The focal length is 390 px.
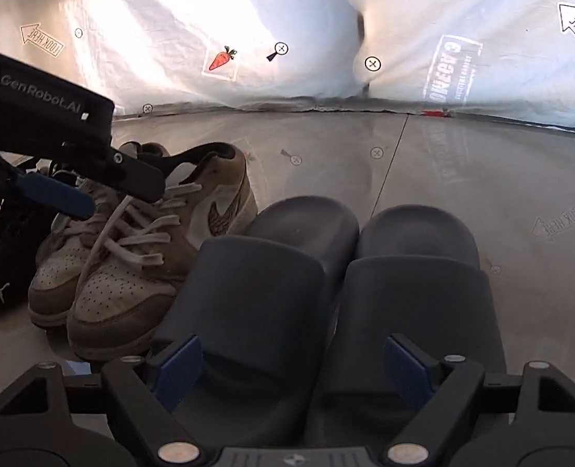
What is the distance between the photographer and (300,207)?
0.359 meters

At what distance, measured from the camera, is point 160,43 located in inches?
31.09

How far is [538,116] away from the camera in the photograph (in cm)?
57.7

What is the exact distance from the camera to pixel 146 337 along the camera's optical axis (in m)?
0.258

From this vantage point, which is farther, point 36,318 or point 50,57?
point 50,57

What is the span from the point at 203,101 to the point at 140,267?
26.07 inches

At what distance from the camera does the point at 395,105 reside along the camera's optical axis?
691 mm

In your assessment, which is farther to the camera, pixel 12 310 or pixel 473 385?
pixel 12 310

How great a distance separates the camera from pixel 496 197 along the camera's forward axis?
410 millimetres

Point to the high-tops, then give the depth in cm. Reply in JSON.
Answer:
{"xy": [138, 251], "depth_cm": 28.2}

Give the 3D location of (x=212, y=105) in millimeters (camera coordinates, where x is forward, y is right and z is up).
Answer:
(837, -172, 294)

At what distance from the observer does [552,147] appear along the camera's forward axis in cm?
51.4

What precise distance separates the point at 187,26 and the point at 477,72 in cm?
60.4

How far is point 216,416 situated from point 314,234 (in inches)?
7.07

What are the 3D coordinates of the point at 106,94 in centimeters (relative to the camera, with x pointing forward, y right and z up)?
(92.1, -49.1, 38.0)

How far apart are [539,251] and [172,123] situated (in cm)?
76.3

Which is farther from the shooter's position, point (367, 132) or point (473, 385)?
point (367, 132)

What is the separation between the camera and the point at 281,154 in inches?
22.90

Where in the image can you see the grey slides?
(330,285)
